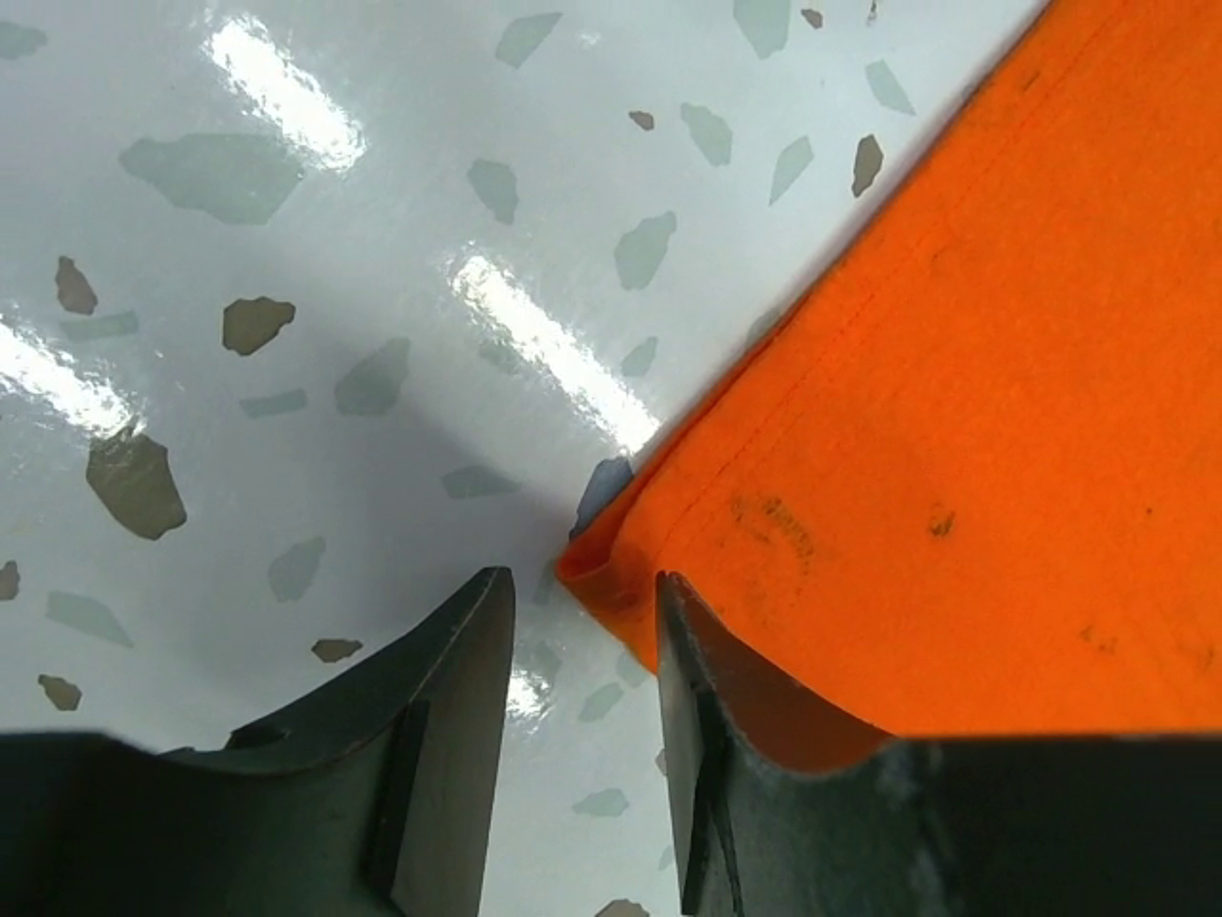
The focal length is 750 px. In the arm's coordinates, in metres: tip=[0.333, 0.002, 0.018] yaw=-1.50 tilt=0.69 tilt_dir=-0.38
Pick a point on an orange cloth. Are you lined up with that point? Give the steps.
Orange cloth: pixel (944, 501)
Spot straight below the gripper: (571, 574)
Error right in the image ≈ 0.099 m
Error up in the image ≈ 0.007 m
Image right, in the arm's axes = (cos(yaw), sin(yaw)) = (cos(-1.50), sin(-1.50)) = (0.071, -0.997)
Image up, in the arm's axes = (-sin(yaw), cos(yaw)) = (0.997, 0.071)
Move = error right * image right + error up * image up = 0.099 * (0.071, -0.997) + 0.007 * (0.997, 0.071) = (0.014, -0.098) m
Target = tip + move = (0.333, 0.002) + (0.014, -0.098) = (0.347, -0.096) m
Distance to move = sqrt(0.014^2 + (-0.098)^2) = 0.099 m
Lined up (within 0.02 m)? 0.099 >= 0.02, so no
